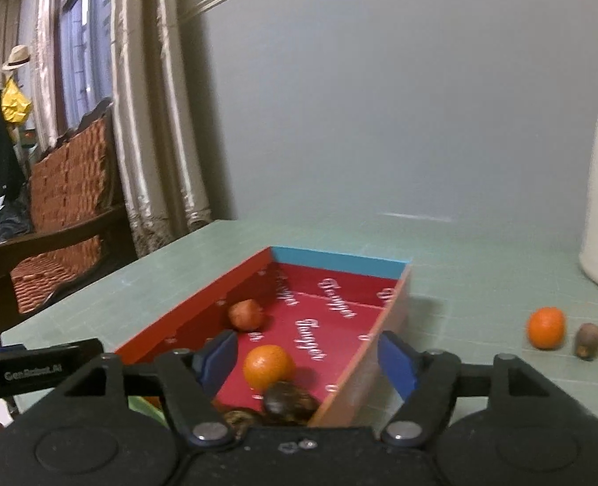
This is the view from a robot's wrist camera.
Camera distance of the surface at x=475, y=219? Close to 457 mm.
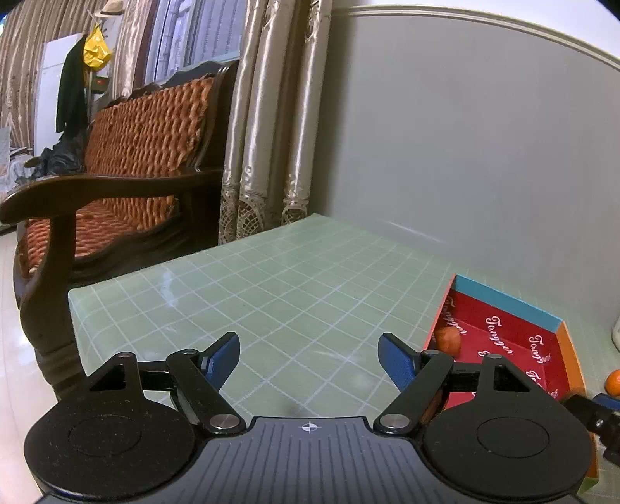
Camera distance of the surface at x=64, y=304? Close to 445 mm.
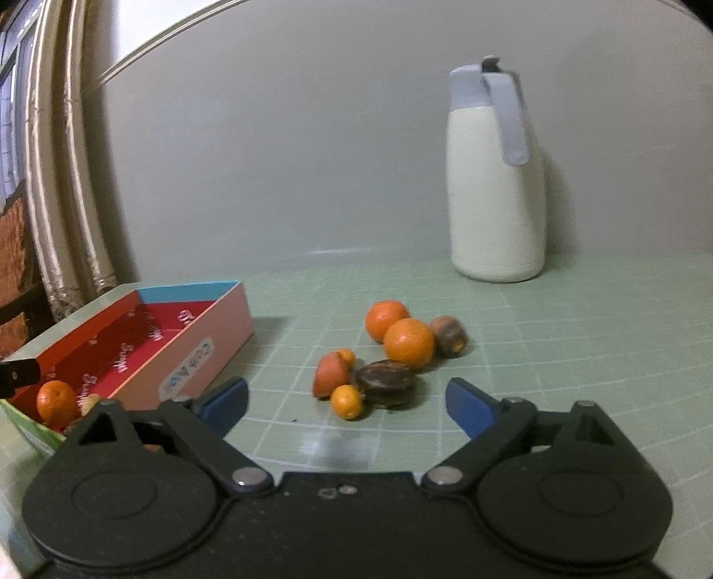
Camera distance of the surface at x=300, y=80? Close to 439 mm.
